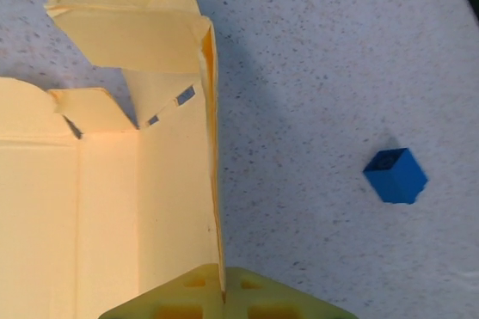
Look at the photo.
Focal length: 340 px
1. Can you tell how far the small blue cube is from the camera?
1. 11.3 inches
2. 6.0 inches
3. 3.2 inches
4. 1.7 inches
1
2. How wide do my fingers need to spread to hold the small blue cube?
1. 1.7 inches
2. 0.8 inches
3. 0.4 inches
4. 0.2 inches
1
